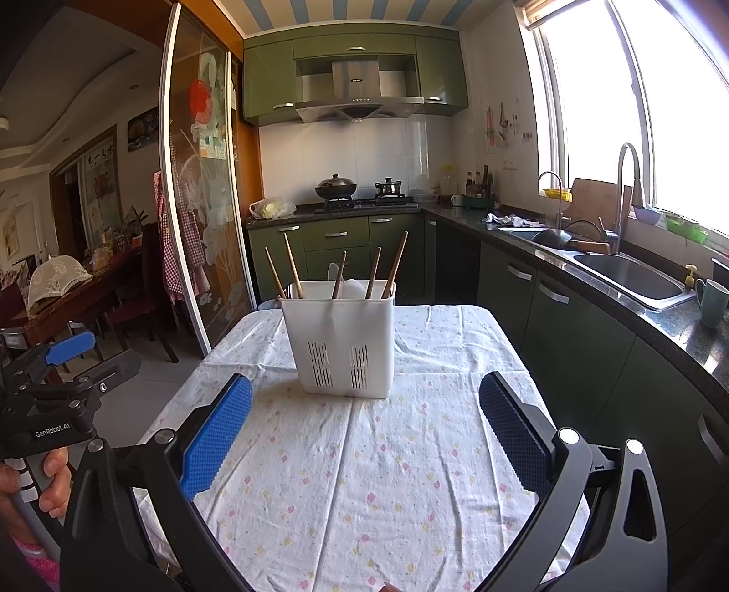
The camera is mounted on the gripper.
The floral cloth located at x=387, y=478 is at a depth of 27 cm.
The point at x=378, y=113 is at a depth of 197 cm.
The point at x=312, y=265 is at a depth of 205 cm.
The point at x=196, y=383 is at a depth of 42 cm.
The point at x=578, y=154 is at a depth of 104 cm.
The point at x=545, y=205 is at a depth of 129 cm.
